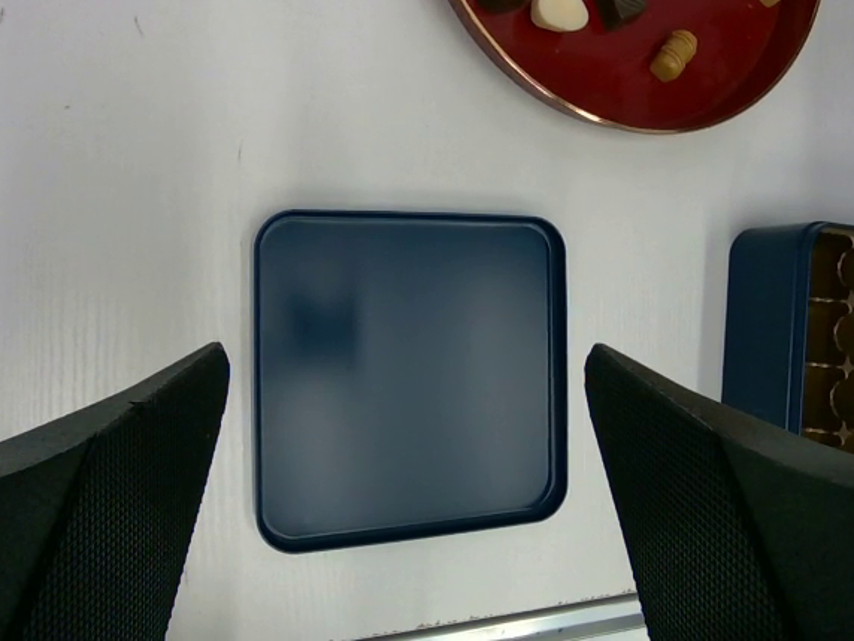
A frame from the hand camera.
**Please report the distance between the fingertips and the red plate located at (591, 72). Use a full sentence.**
The gap from the gripper tips to the red plate located at (591, 72) is around 0.295 m.

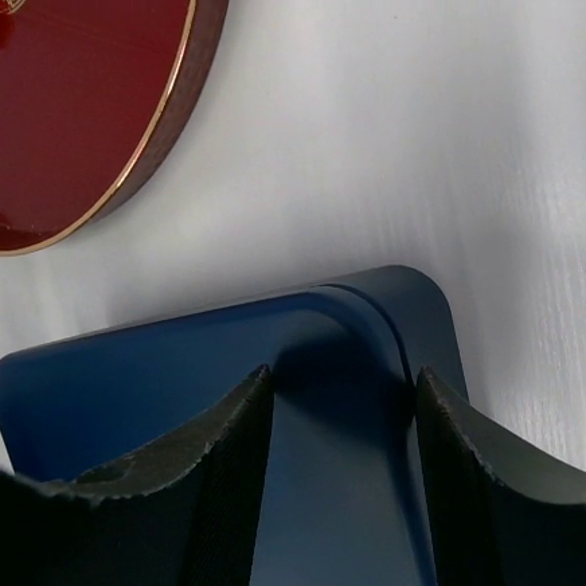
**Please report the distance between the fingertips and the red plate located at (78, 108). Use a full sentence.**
The gap from the gripper tips to the red plate located at (78, 108) is around 0.198 m.

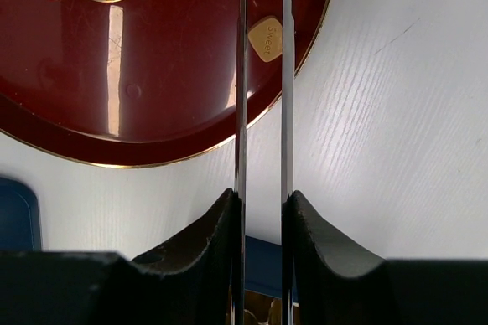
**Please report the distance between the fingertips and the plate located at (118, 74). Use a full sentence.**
The gap from the gripper tips to the plate located at (118, 74) is around 0.162 m.

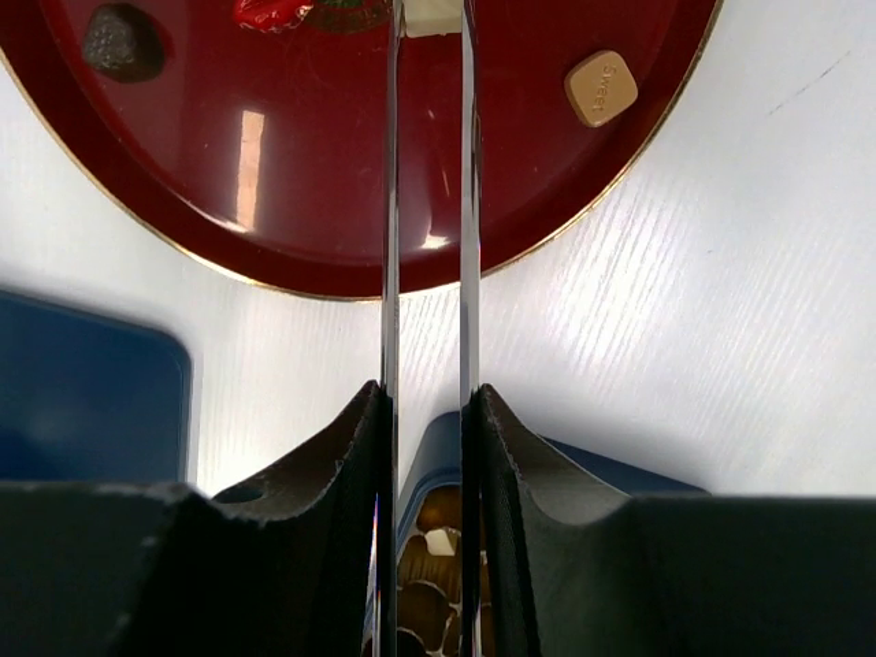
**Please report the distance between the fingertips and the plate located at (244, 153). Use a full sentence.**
The gap from the gripper tips to the plate located at (244, 153) is around 0.171 m.

